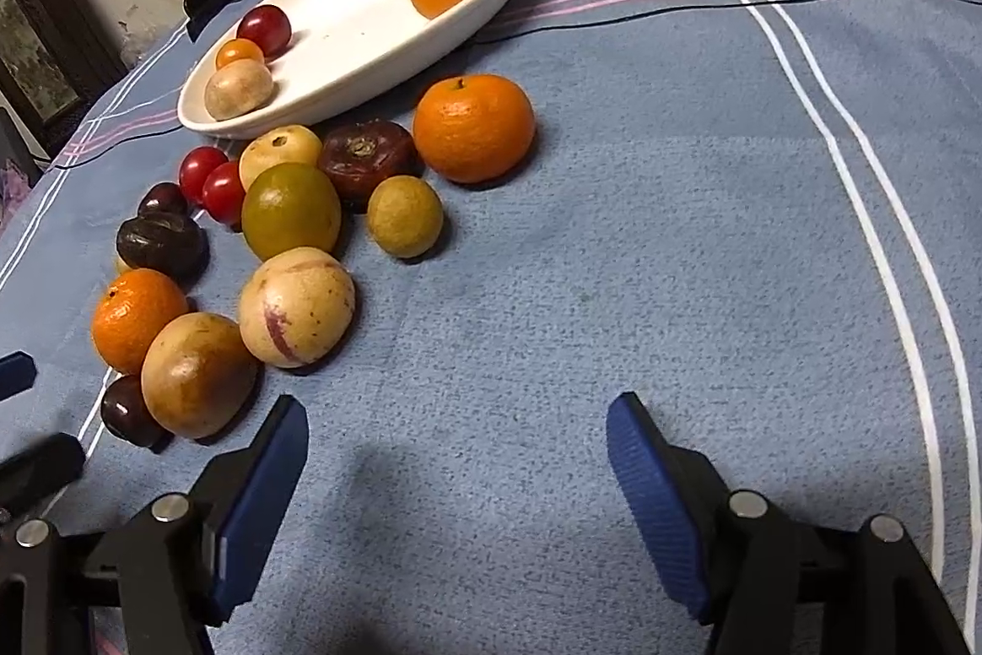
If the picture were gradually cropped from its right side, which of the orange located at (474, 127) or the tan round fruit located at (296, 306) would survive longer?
the tan round fruit
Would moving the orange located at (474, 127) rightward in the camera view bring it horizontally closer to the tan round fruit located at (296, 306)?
no
